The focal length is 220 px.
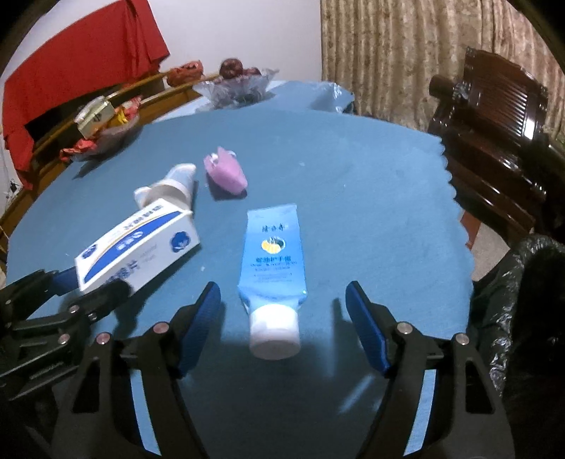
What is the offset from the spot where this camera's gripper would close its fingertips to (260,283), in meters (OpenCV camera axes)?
(-0.017, -0.001, 0.015)

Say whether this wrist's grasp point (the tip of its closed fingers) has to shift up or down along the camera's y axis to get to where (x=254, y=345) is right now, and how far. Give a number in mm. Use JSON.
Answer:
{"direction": "down", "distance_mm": 23}

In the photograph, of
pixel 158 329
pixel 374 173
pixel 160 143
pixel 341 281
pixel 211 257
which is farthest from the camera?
pixel 160 143

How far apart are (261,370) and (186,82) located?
149.3 centimetres

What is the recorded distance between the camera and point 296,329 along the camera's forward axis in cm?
10.7

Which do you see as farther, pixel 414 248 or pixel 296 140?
pixel 296 140

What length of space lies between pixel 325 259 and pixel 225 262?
0.080 metres

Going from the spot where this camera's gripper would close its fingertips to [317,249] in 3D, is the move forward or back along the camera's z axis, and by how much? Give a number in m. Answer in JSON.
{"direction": "forward", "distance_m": 0.042}

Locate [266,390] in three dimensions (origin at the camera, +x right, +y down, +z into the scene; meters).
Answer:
(-0.010, 0.094, 0.102)

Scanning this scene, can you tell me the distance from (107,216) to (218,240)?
0.682 ft

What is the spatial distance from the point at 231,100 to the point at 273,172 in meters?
0.429

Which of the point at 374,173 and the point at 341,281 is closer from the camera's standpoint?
the point at 341,281

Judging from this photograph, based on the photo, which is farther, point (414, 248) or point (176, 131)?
point (176, 131)

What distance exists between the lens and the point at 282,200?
0.217 m

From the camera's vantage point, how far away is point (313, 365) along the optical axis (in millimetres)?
111

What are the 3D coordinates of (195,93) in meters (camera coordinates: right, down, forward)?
(-0.541, -0.850, 1.058)

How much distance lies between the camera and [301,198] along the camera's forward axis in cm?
21.6

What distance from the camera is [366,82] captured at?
1648 millimetres

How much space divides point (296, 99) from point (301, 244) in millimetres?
550

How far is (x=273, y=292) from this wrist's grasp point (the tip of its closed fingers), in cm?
1.3

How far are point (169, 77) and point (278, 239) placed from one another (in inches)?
57.73

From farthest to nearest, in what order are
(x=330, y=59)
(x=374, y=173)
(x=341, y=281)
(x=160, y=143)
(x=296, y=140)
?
(x=330, y=59) > (x=160, y=143) > (x=296, y=140) > (x=374, y=173) > (x=341, y=281)

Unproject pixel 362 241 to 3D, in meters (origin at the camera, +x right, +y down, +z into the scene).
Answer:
(0.066, 0.008, 0.173)

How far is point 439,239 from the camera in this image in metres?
0.165

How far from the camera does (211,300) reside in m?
0.101

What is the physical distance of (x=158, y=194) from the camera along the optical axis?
18.3 cm

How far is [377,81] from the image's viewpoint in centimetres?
155.5
